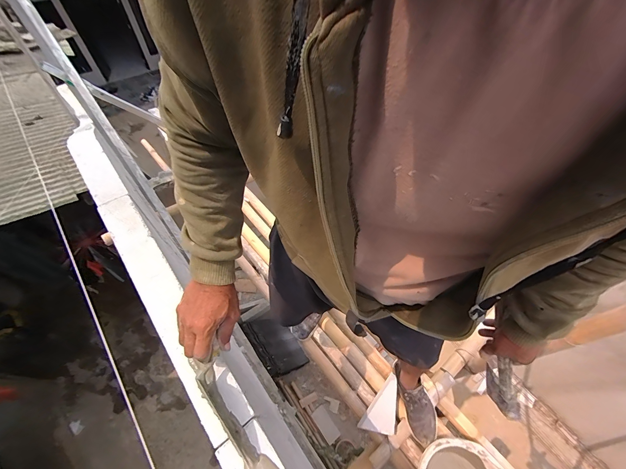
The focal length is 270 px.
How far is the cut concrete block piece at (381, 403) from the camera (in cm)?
108.9
